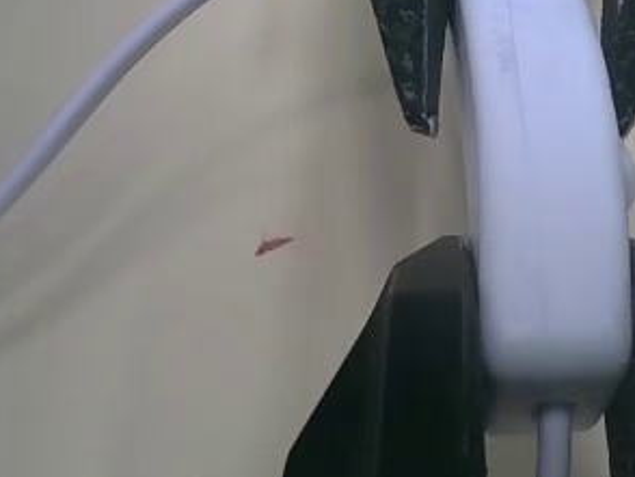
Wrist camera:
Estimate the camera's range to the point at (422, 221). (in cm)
15.8 centimetres
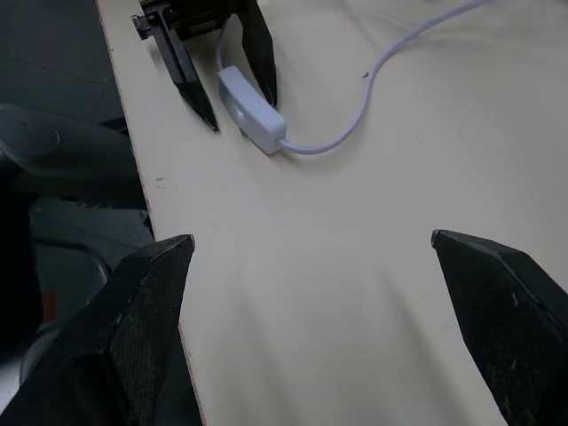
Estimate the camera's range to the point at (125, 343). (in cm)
6.0 centimetres
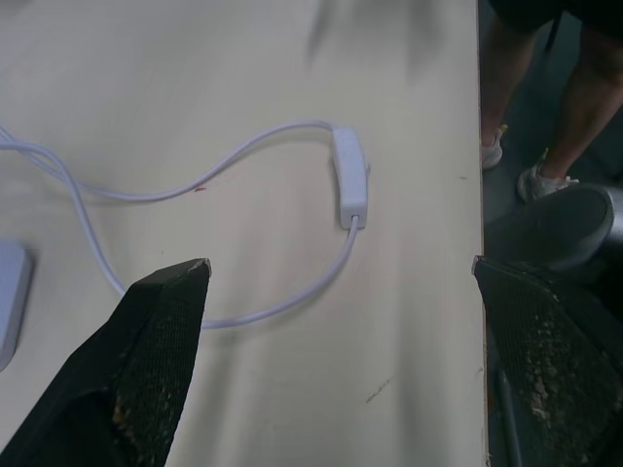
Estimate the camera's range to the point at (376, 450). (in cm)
15.0 centimetres
